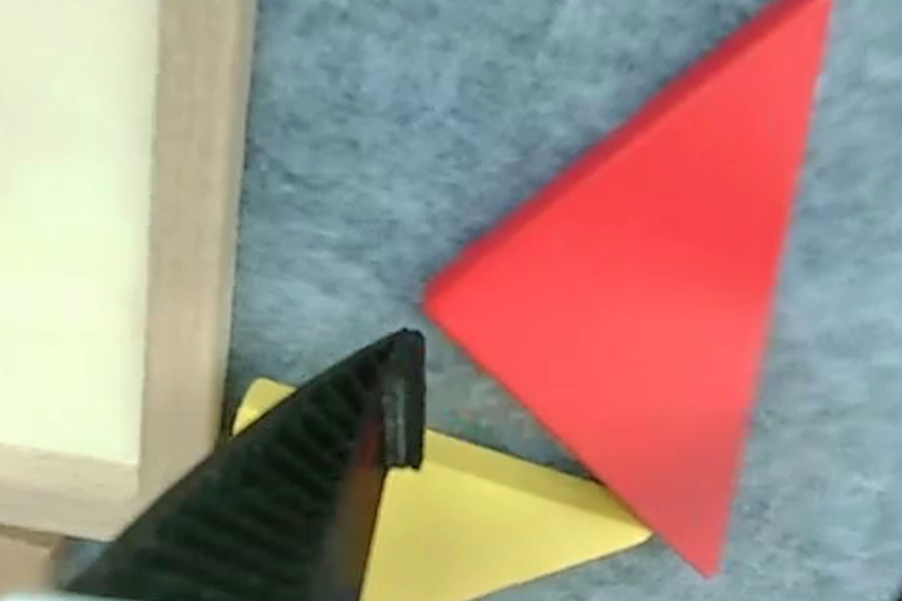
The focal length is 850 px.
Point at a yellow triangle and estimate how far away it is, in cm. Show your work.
Pixel: (484, 522)
Edges: (454, 438), (504, 588)
Apparent span = √((504 - 454)² + (588 - 438)²) = 158 px
Real span ≈ 2.6 cm
Depth = focal length · real span / apparent span = 850 · 2.6 / 158 = 14.0 cm
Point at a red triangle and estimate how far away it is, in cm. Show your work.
Pixel: (614, 300)
Edges: (503, 223), (776, 278)
Apparent span = √((776 - 503)² + (278 - 223)²) = 278 px
Real span ≈ 3.9 cm
Depth = focal length · real span / apparent span = 850 · 3.9 / 278 = 11.9 cm
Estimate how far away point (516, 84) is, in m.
0.12
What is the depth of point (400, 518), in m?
0.14
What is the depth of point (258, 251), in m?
0.13
